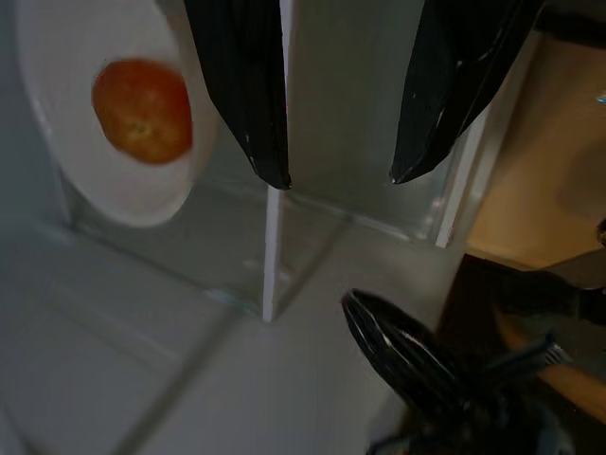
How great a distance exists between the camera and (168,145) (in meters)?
0.243

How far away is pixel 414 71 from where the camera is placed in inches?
3.23

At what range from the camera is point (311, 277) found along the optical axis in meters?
0.374

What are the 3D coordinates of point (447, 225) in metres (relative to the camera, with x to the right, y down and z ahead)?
(0.179, -0.011, 0.467)

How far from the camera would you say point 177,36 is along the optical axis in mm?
211

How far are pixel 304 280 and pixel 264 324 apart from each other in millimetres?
70

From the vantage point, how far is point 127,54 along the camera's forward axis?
0.252 metres

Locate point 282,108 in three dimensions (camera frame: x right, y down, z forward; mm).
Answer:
(-4, -26, 78)

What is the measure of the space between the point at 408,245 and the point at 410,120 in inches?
15.62

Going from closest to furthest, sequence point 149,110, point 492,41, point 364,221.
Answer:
point 492,41
point 149,110
point 364,221

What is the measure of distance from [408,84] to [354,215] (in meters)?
0.416

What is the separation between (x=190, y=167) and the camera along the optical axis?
24.6 cm

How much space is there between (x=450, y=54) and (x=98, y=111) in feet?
0.836

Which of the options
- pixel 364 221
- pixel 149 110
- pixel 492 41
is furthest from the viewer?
pixel 364 221

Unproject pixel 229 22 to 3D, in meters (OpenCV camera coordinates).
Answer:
(-0.012, -0.035, 0.062)

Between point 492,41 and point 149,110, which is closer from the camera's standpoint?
point 492,41

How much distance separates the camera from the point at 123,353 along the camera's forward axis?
0.281 metres

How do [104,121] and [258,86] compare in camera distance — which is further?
[104,121]

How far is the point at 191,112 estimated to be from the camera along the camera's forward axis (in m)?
0.225

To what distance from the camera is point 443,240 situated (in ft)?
1.534

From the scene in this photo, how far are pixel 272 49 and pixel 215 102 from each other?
1.7 cm

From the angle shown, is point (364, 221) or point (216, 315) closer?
point (216, 315)

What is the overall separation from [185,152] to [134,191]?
6.6 cm
